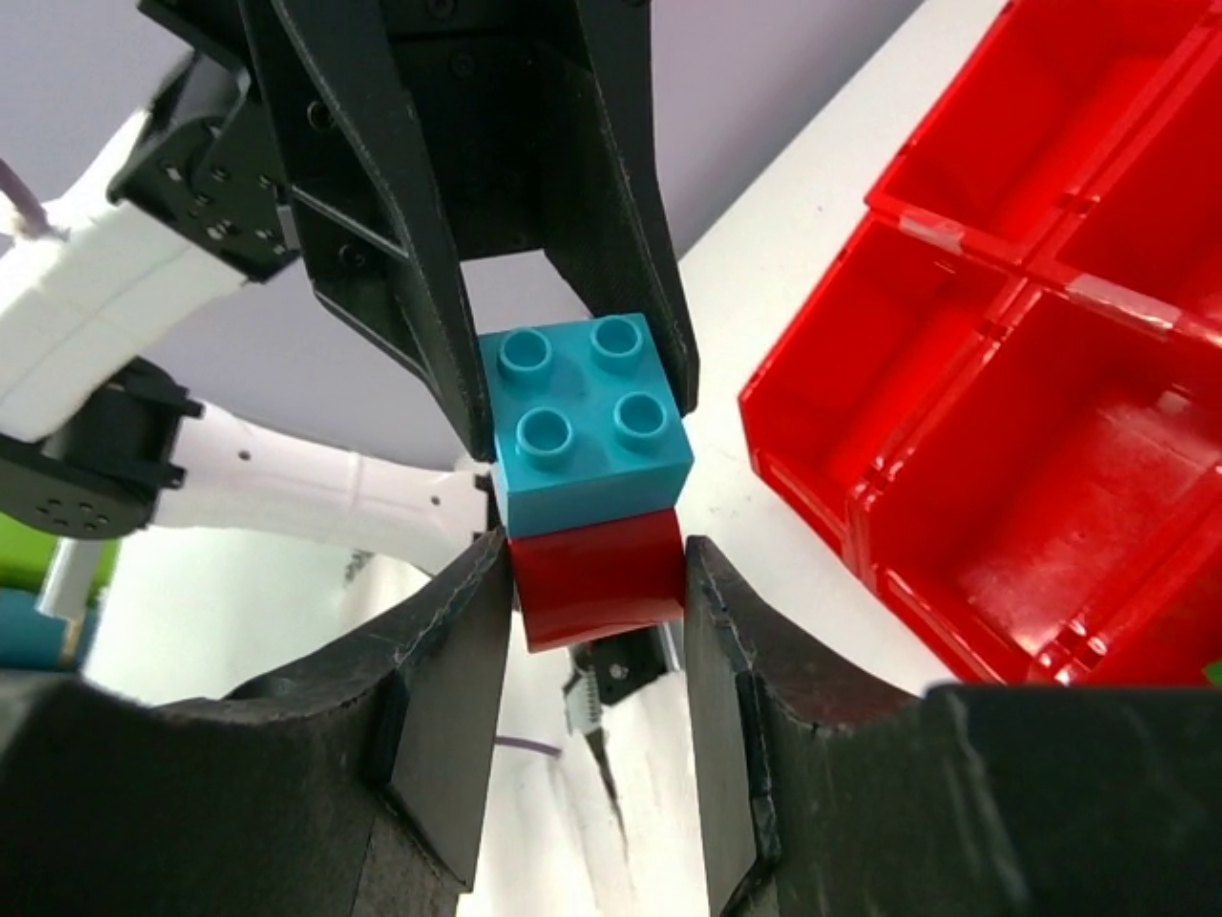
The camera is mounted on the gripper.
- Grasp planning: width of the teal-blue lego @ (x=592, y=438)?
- To fit around the teal-blue lego @ (x=592, y=438), the fingers should spread 0.03 m.
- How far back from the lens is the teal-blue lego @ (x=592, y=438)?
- The teal-blue lego @ (x=592, y=438) appears at a camera distance of 0.13 m.
